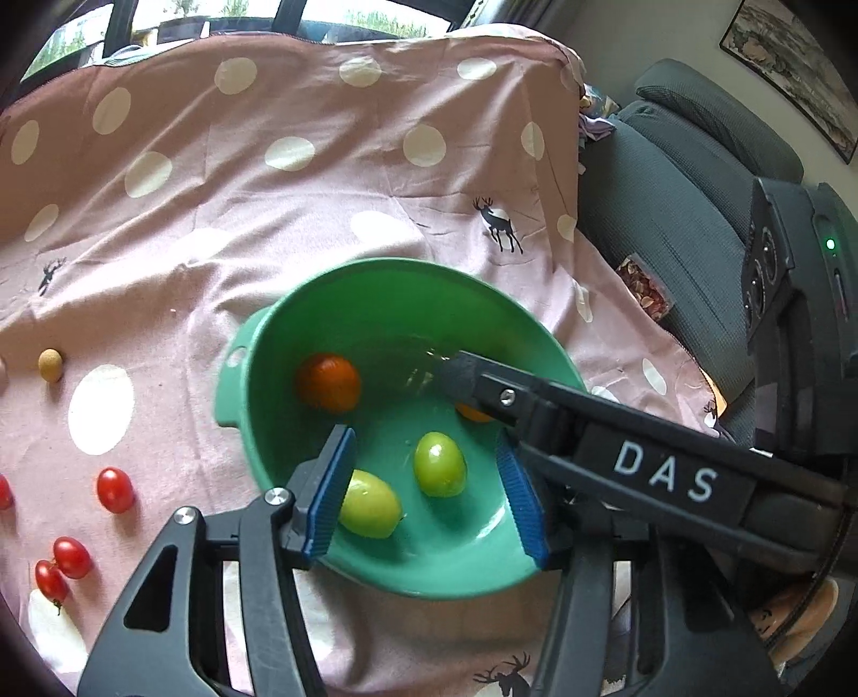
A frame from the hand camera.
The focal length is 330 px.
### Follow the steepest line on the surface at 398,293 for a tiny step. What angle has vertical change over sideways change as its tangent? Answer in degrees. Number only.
71

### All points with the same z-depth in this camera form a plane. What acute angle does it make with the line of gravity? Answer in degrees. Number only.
47

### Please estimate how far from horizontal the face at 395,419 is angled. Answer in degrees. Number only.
4

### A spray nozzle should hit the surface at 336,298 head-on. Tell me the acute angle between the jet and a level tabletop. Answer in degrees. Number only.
18

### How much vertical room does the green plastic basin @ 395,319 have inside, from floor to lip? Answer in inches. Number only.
2.9

